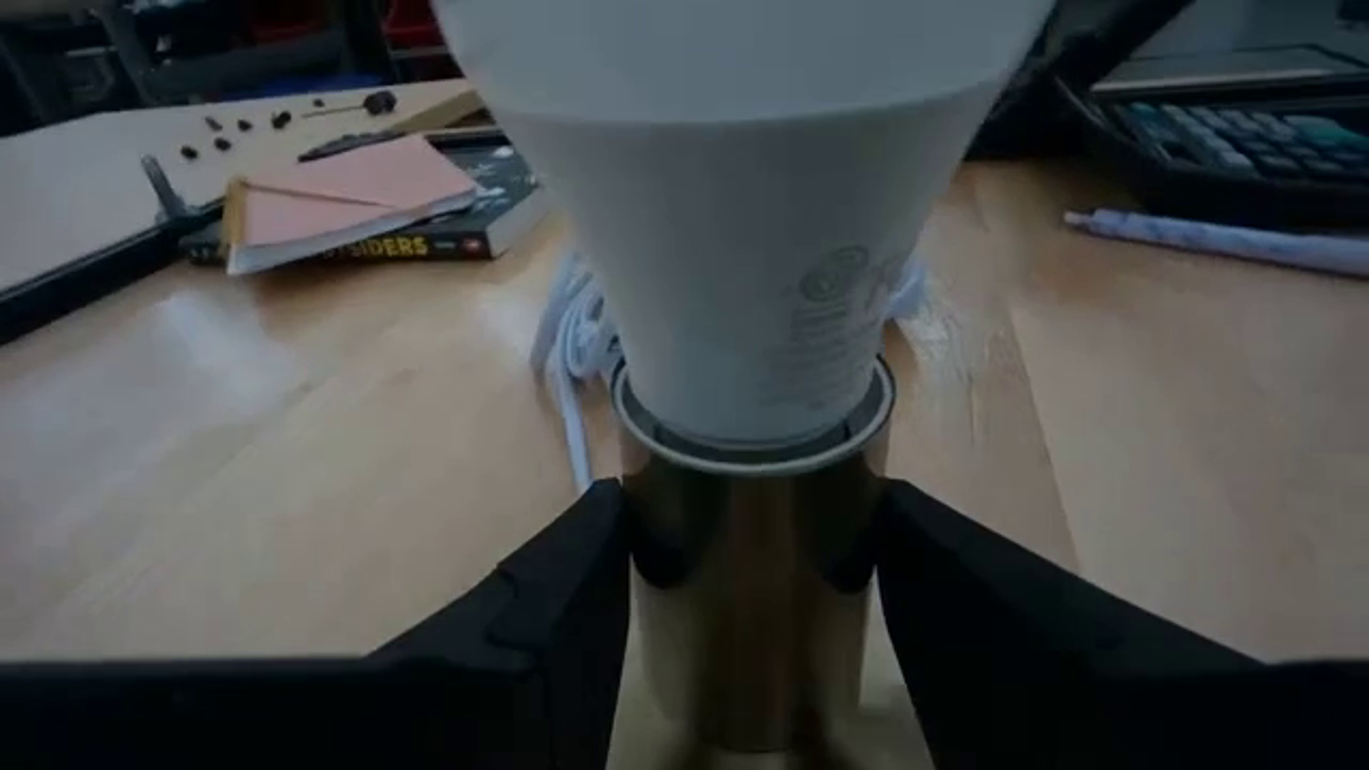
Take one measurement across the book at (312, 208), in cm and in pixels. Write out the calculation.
Real span ≈ 13.0 cm
Endpoints: (224, 230), (463, 171)
Span in pixels = √((463 − 224)² + (230 − 171)²) = 246 px
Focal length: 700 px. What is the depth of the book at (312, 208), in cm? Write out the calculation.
Depth = focal length × real span ÷ span in pixels = 700 × 13.0 ÷ 246 = 37.0 cm
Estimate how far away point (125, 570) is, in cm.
19.2
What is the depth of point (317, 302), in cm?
33.7
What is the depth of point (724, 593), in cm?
8.9
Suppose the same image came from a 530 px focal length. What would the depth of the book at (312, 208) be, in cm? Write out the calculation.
Depth = focal length × real span ÷ span in pixels = 530 × 13.0 ÷ 246 = 28.0 cm
